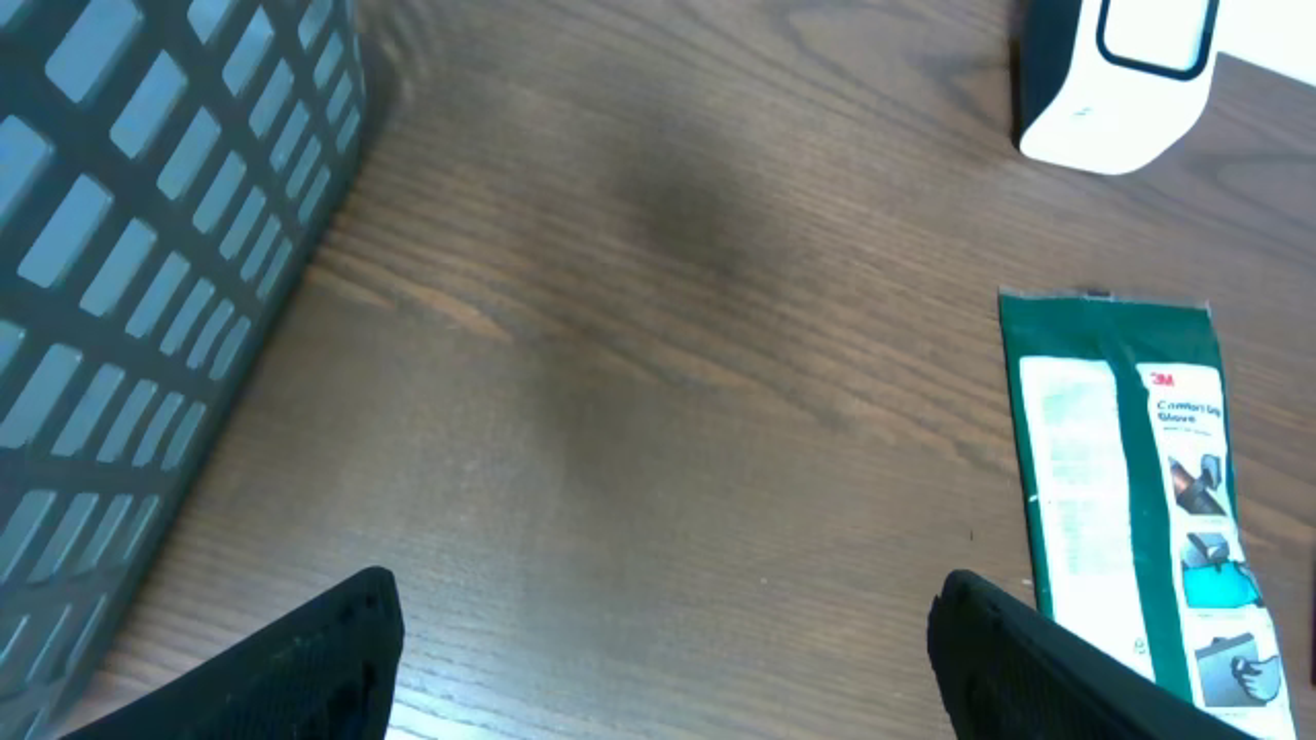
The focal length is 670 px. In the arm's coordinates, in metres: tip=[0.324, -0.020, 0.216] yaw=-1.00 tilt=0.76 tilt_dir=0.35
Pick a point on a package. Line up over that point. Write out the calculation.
Package: at (1144, 582)
Where the gripper would land: (559, 574)
Error right in the image ≈ 0.298 m
Error up in the image ≈ -0.004 m
Image right, in the arm's axes = (cos(yaw), sin(yaw)) = (cos(-1.00), sin(-1.00)) = (0.540, -0.841)
Image up, in the arm's axes = (-sin(yaw), cos(yaw)) = (0.841, 0.540)
Move = error right · image right + error up · image up = 0.298 · (0.540, -0.841) + (-0.004) · (0.841, 0.540) = (0.158, -0.253) m
Target = tip + move = (0.324, -0.020) + (0.158, -0.253) = (0.482, -0.273) m
Distance to move = √(0.158² + (-0.253)²) = 0.298 m
Lined up before the move (within 0.02 m)? 0.298 ≥ 0.02, so no
